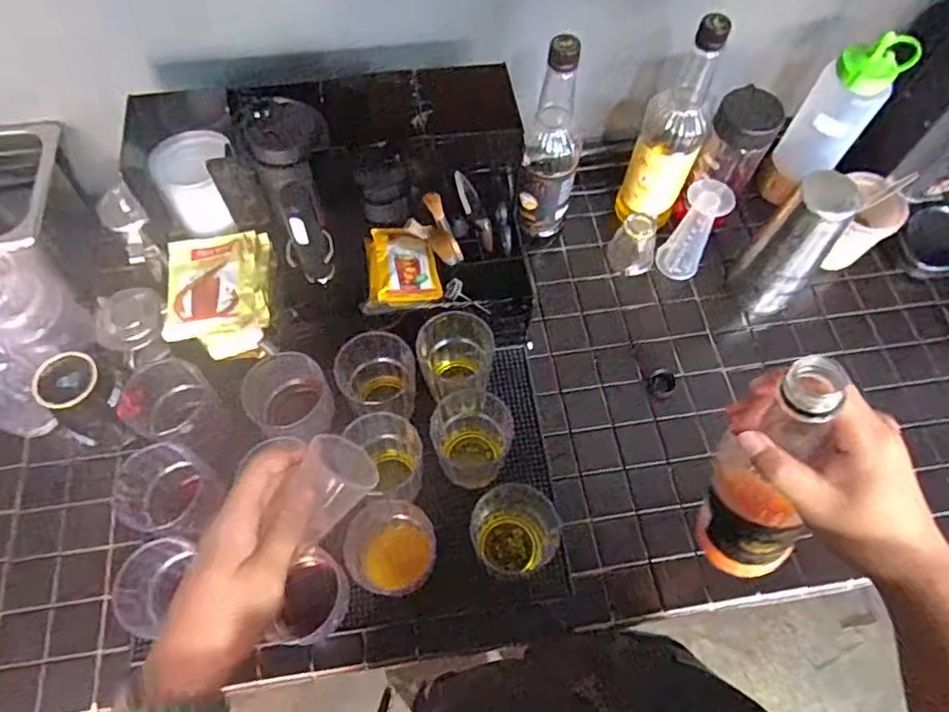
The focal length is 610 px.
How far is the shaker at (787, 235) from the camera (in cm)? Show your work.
Endpoints: (849, 177), (741, 309)
Physical size ≈ 19.3 cm
Size in the image = √((849 - 741)² + (309 - 177)²) = 171 px
Distance = focal length × physical size / size in the image = 610 × 19.3 / 171 = 68.8 cm
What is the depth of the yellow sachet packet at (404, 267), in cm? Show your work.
Endpoints: (367, 271), (438, 271)
Physical size ≈ 7.7 cm
Size in the image = 438 - 367 = 71 px
Distance = focal length × physical size / size in the image = 610 × 7.7 / 71 = 66.2 cm
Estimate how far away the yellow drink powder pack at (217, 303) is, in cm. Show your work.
Endpoints: (217, 236), (217, 360)
Physical size ≈ 13.2 cm
Size in the image = 360 - 236 = 124 px
Distance = focal length × physical size / size in the image = 610 × 13.2 / 124 = 64.9 cm
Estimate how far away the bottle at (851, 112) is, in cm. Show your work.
Endpoints: (901, 33), (786, 179)
Physical size ≈ 22.2 cm
Size in the image = √((901 - 786)² + (179 - 33)²) = 186 px
Distance = focal length × physical size / size in the image = 610 × 22.2 / 186 = 72.8 cm
